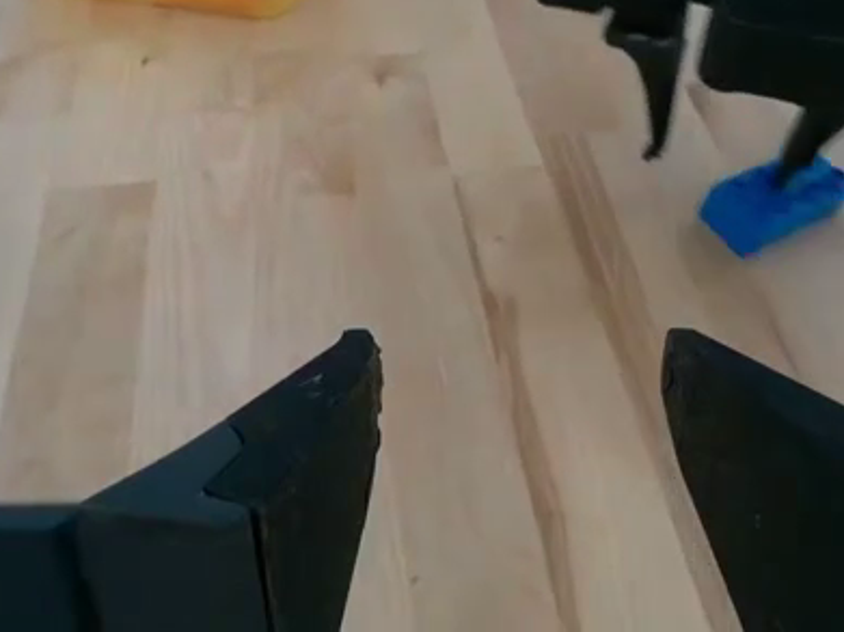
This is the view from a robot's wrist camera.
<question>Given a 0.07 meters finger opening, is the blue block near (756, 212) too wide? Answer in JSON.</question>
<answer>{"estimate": false}</answer>
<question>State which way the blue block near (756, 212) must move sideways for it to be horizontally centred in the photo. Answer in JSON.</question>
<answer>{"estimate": "left"}</answer>
